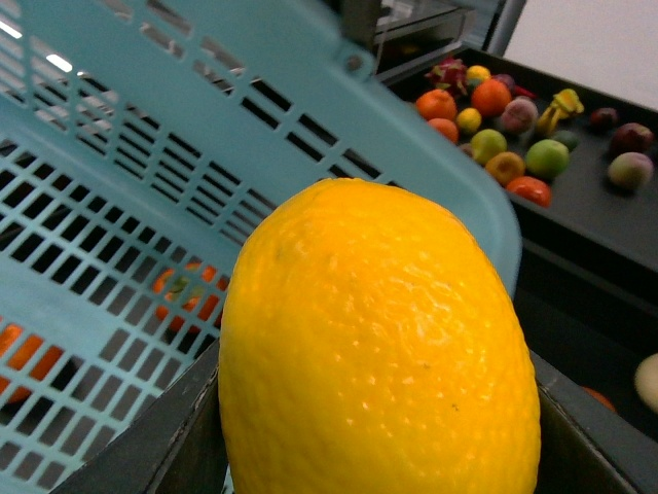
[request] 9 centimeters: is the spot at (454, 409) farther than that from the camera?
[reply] No.
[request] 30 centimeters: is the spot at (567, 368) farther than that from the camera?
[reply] Yes.
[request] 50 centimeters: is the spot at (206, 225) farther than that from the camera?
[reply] No.
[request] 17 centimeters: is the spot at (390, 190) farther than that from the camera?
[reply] No.
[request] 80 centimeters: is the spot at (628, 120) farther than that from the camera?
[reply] Yes.
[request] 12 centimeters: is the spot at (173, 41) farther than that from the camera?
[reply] Yes.
